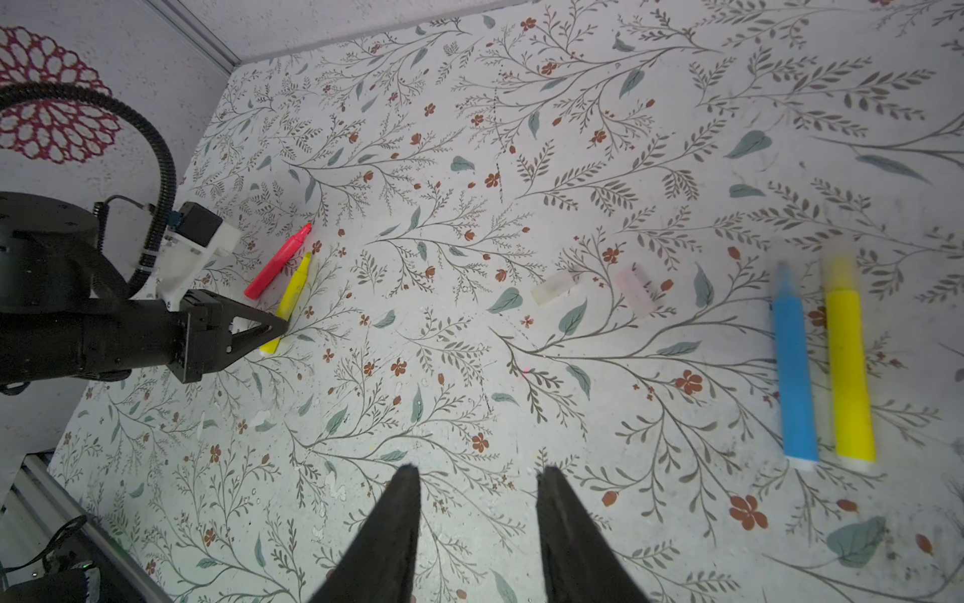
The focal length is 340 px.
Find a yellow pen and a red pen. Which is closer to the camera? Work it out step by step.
Yellow pen: at (845, 325), depth ≈ 20.7 cm
Red pen: at (296, 241), depth ≈ 42.4 cm
Compare the depths: 20.7 < 42.4
Answer: yellow pen
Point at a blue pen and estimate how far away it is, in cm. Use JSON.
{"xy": [801, 453], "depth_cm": 19.7}
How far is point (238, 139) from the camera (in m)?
0.571
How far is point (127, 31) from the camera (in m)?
0.573
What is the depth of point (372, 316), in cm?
35.8
